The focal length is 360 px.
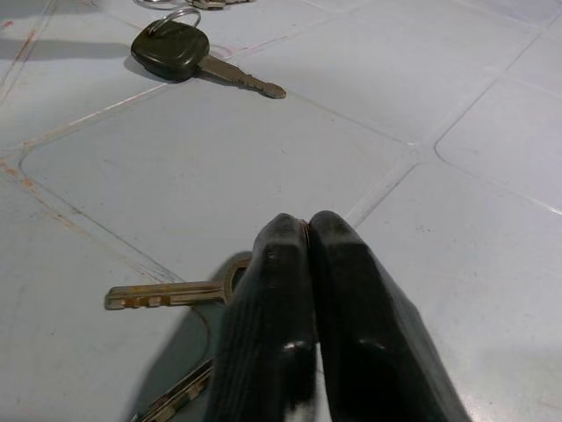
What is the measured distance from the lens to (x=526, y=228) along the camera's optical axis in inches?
5.27

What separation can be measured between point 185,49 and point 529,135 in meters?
0.18

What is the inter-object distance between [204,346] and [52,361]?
3.8cm

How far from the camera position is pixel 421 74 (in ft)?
0.66

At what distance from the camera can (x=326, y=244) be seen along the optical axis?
0.08 m

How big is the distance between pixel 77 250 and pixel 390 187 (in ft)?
0.37

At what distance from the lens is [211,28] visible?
20.6 centimetres

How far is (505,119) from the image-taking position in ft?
0.60

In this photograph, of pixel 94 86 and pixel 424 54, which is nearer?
pixel 94 86

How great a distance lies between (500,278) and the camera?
117 mm

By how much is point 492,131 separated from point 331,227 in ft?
0.43

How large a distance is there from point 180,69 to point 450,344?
16.0cm

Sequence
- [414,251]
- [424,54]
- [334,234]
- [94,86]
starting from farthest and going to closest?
[424,54] → [94,86] → [414,251] → [334,234]

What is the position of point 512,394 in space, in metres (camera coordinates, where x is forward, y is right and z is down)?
(0.095, 0.063, 0.051)

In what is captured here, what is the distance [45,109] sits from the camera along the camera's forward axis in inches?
6.07

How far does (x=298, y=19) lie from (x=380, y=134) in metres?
0.11

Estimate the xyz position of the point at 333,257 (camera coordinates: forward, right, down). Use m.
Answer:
(0.073, 0.011, 0.011)

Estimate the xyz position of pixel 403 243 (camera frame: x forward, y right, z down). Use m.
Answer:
(0.123, 0.043, 0.013)

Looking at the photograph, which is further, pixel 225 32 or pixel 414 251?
pixel 225 32

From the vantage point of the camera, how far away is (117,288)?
0.340ft

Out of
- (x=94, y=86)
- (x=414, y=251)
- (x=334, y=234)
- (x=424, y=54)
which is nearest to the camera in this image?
(x=334, y=234)

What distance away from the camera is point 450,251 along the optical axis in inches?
4.82
